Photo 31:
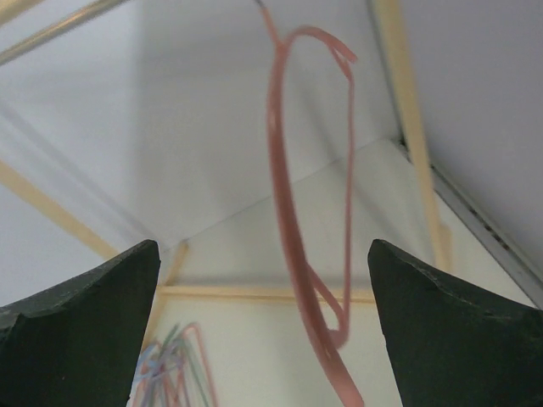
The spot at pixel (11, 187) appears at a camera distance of 56.0 centimetres.
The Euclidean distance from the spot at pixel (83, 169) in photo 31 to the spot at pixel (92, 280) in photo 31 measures 72.4 centimetres.
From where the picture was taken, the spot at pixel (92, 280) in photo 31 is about 9.7 centimetres away.
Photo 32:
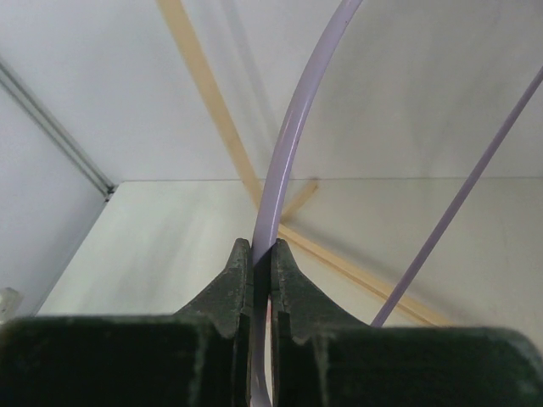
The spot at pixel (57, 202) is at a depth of 89.6 centimetres.
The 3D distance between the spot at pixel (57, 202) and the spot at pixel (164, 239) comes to 31.9 centimetres.
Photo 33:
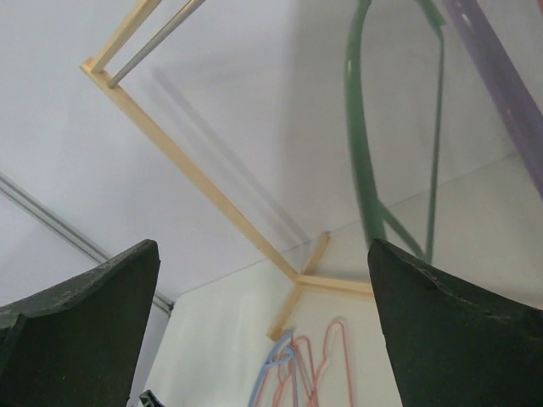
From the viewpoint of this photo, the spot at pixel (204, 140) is 77.2 centimetres away.
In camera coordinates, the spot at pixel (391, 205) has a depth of 82.4 centimetres.
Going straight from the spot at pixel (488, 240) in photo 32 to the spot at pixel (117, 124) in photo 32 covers 76.5 centimetres.
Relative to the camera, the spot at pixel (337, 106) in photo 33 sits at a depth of 69.4 centimetres.
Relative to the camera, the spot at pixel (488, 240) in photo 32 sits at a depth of 59.1 centimetres.
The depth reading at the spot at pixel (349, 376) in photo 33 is 60.4 centimetres.
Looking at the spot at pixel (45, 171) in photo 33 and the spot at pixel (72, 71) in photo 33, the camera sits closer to the spot at pixel (72, 71) in photo 33.
